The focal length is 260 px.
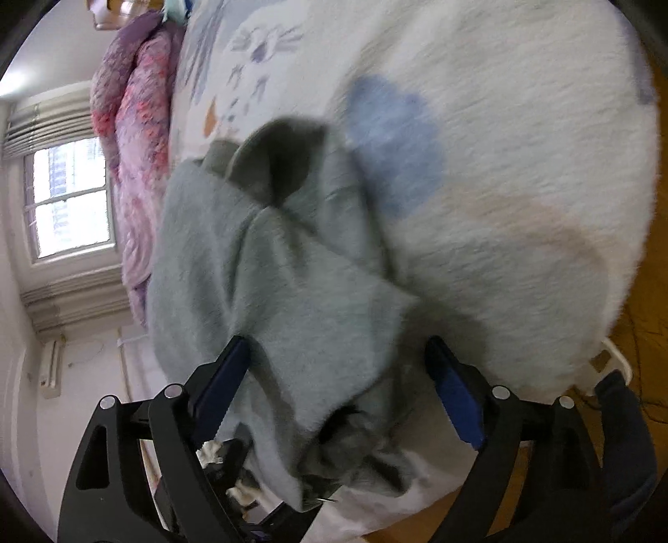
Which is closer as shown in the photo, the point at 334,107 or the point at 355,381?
the point at 355,381

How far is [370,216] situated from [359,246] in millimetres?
18

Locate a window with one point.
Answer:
(67,200)

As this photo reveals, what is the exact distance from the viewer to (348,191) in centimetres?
11.6

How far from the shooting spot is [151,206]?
0.591m

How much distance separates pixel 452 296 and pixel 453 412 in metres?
0.048

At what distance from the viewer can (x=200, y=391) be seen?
0.240 ft

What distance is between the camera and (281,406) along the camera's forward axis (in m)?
0.100

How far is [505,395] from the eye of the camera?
65 millimetres

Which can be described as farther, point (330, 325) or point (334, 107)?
point (334, 107)

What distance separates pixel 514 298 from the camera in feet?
0.267

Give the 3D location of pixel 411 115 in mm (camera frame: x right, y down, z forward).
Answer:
(32, -67, 94)

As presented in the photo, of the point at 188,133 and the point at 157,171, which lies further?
the point at 157,171

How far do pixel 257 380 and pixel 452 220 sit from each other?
4.32 inches

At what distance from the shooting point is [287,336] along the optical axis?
104 millimetres

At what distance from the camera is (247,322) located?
0.115m

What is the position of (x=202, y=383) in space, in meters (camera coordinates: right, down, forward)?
(-0.048, 0.041, 0.077)

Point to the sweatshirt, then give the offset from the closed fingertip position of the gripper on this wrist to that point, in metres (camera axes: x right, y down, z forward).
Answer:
(259, 267), offset (-0.037, -0.037, -0.014)

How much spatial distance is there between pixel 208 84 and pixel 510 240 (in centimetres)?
39.9
